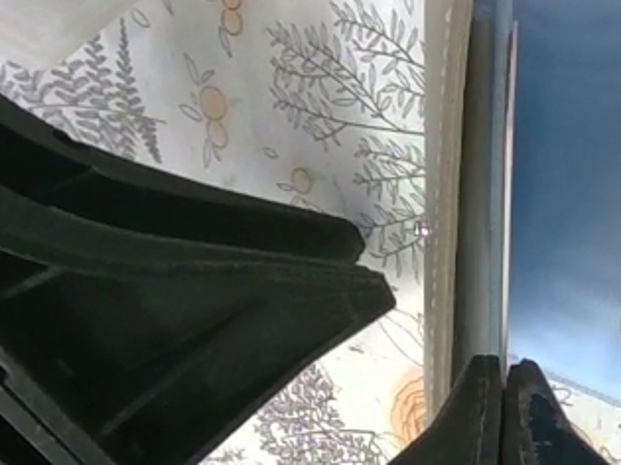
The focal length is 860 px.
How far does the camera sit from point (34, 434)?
0.197 m

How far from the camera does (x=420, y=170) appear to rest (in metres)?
0.231

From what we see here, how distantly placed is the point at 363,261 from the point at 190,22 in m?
0.095

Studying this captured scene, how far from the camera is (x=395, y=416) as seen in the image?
266 millimetres

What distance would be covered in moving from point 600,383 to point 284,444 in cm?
15.2

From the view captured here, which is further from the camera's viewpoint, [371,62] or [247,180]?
[247,180]

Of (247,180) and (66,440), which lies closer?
(66,440)

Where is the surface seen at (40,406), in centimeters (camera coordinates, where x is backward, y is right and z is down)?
(-19.5, -5.5, 3.7)

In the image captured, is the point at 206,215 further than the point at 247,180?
No

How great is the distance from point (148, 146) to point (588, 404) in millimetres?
184

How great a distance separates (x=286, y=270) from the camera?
0.699ft

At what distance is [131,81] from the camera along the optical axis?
31.8cm

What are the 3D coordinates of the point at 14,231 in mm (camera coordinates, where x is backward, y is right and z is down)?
(-182, -55, 0)

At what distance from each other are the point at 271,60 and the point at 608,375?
0.452 ft

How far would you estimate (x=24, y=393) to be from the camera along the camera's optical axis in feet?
0.632

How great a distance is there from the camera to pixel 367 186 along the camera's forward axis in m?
0.247

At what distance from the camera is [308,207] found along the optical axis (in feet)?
0.880
